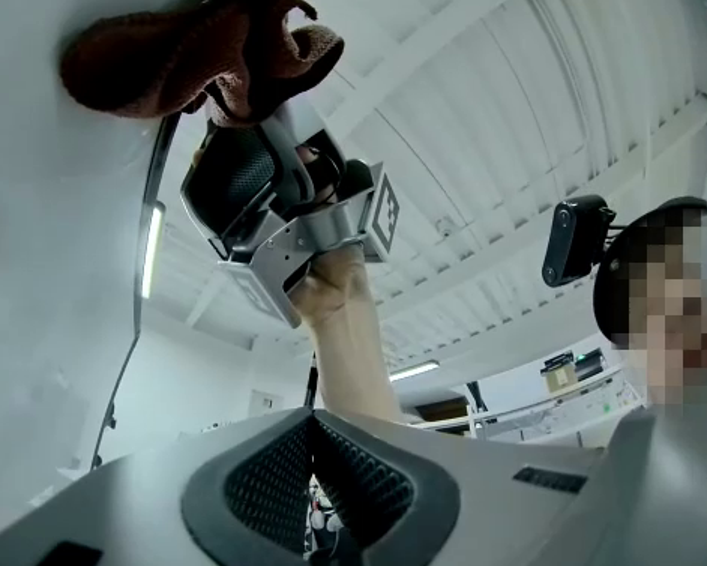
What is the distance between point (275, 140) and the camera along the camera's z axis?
0.442 feet

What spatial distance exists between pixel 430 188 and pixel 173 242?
2.08m

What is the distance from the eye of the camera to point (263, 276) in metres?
0.15

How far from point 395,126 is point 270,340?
2.87 m

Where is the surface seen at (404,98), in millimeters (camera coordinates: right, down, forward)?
(288, -937, 986)

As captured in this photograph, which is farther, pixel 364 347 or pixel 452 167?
pixel 452 167

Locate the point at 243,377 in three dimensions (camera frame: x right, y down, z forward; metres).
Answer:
(-1.364, 1.209, 2.513)

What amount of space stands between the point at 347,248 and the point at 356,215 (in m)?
0.03

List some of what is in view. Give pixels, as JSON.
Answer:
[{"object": "cloth", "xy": [210, 33]}]

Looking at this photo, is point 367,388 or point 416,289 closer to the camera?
point 367,388

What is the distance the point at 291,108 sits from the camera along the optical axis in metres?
0.13

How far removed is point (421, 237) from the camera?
5.589 ft

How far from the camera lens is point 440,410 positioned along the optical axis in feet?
17.09

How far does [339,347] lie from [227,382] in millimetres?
2846

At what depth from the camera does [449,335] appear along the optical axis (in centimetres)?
298.5

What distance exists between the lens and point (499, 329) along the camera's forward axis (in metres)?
2.80

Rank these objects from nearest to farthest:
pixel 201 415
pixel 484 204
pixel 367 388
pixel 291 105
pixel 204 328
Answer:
pixel 291 105 → pixel 367 388 → pixel 484 204 → pixel 201 415 → pixel 204 328

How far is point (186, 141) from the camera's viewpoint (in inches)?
40.37
